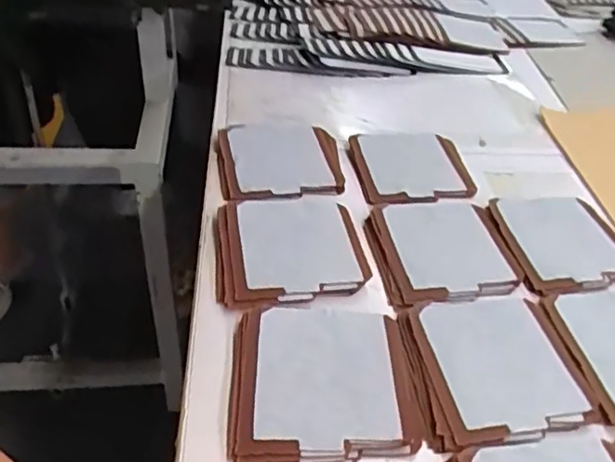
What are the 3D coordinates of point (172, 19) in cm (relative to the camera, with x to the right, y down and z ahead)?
(-23.8, -37.4, 110.2)

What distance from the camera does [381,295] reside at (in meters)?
0.564

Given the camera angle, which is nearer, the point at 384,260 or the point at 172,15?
the point at 384,260

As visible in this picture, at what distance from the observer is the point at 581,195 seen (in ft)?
2.332

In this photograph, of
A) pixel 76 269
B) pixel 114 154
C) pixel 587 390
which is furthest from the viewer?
pixel 76 269

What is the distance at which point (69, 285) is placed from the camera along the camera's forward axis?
1.205m

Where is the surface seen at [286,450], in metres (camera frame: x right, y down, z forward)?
(-0.015, 0.153, 0.429)

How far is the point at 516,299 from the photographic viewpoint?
0.562m

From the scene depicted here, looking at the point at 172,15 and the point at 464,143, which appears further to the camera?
the point at 172,15

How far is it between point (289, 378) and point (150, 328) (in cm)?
73.2

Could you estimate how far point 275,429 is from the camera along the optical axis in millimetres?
438

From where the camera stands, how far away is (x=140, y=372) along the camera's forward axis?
1.157m

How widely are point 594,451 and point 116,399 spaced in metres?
0.915

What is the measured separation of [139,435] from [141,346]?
158 millimetres

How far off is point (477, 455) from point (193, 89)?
3.253 feet

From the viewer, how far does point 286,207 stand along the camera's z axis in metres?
0.642

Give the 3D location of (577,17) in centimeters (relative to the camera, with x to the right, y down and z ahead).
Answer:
(50.0, -39.6, 111.4)

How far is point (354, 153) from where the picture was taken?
73.4 centimetres

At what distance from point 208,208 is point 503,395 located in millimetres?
337

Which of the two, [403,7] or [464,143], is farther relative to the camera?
[403,7]

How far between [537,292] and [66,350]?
0.926m

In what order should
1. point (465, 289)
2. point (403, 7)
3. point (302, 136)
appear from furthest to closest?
point (403, 7)
point (302, 136)
point (465, 289)

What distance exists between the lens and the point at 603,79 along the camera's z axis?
3.616ft
